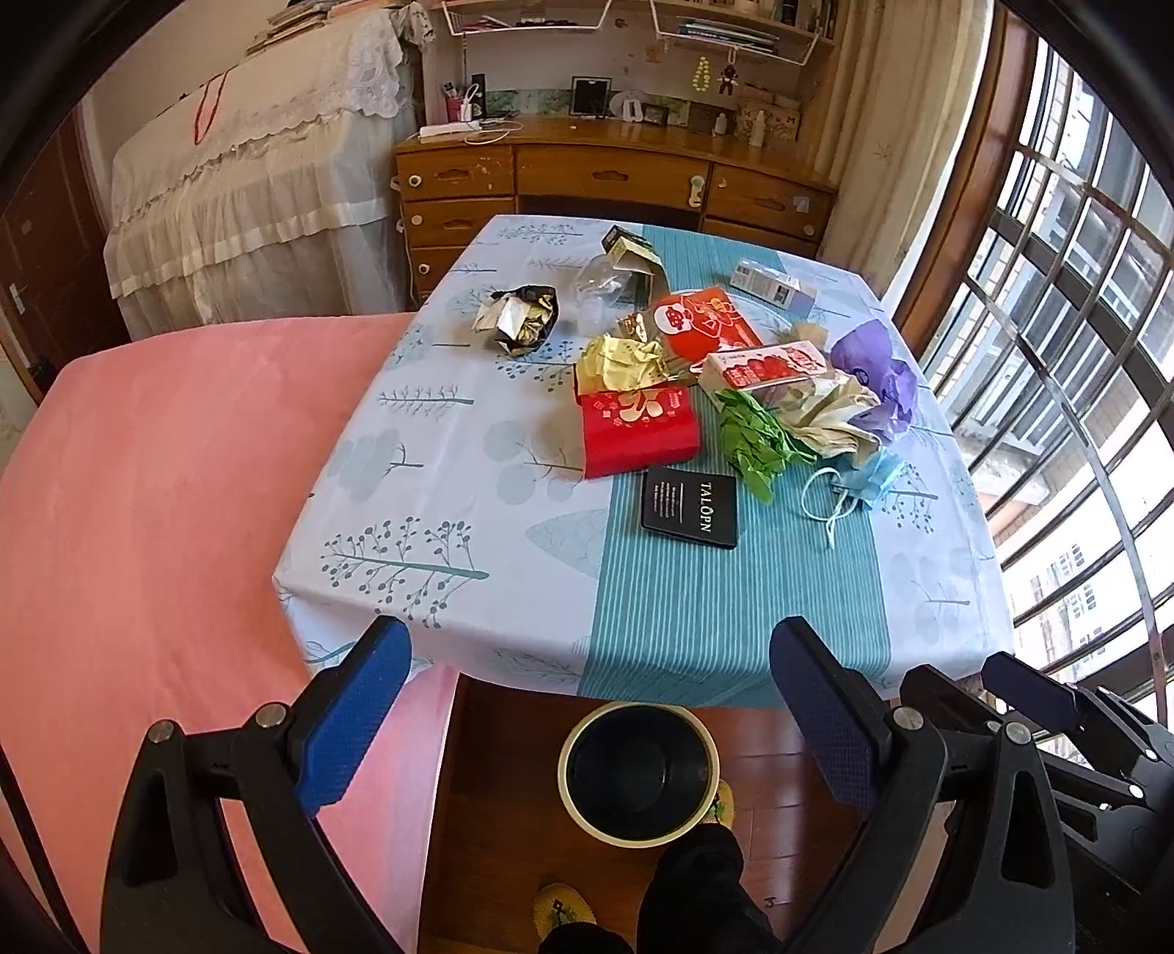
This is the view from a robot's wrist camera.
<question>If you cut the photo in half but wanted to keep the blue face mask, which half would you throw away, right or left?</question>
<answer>left</answer>
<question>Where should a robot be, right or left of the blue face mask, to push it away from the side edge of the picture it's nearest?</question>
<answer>right</answer>
